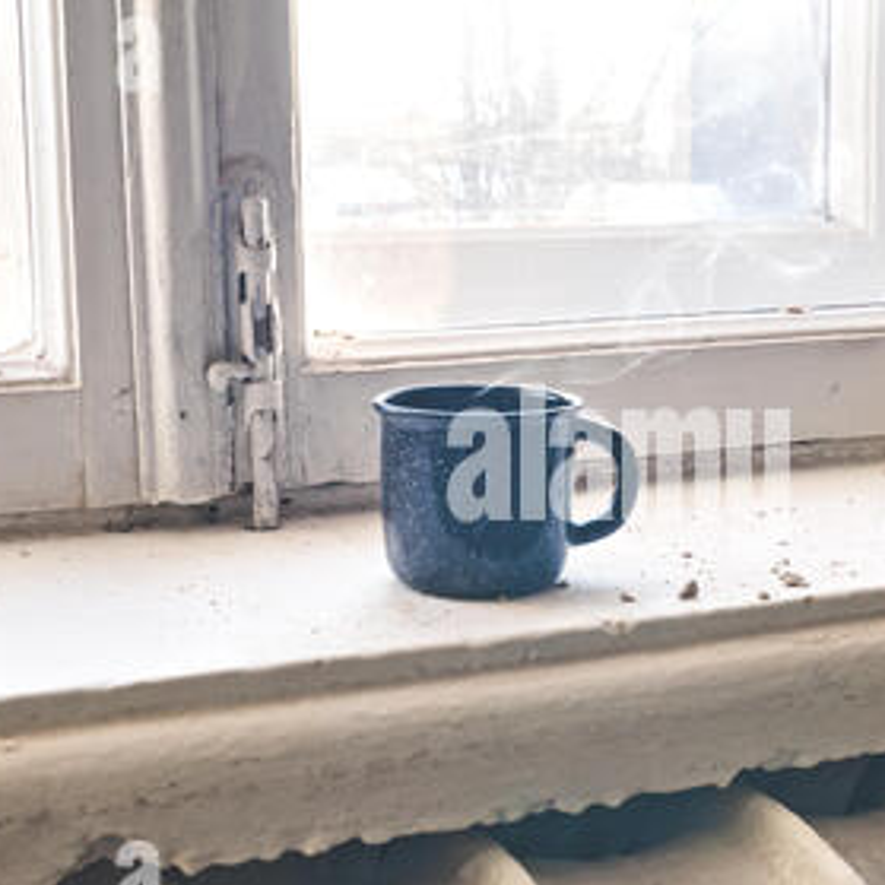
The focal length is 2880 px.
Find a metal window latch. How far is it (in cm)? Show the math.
Position in the image: (255, 356)
Endpoints: (249, 188), (261, 528)
Size in pixels = √((261 - 249)² + (528 - 188)²) = 340 px
True size ≈ 15.2 cm
Depth = focal length × true size / size in pixels = 2880 × 15.2 / 340 = 128.8 cm
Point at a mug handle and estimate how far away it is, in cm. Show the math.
Position in the image: (620, 486)
Endpoints: (597, 540), (613, 429)
Size in pixels = √((613 - 597)² + (540 - 429)²) = 112 px
True size ≈ 4.7 cm
Depth = focal length × true size / size in pixels = 2880 × 4.7 / 112 = 120.9 cm
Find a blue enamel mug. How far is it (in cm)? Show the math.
Position in the image: (490, 486)
Endpoints: (382, 493), (635, 480)
Size in pixels = √((635 - 382)² + (493 - 480)²) = 253 px
True size ≈ 10.5 cm
Depth = focal length × true size / size in pixels = 2880 × 10.5 / 253 = 119.5 cm
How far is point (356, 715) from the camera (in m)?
1.123
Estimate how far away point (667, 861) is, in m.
1.186
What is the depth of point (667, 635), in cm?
118.2
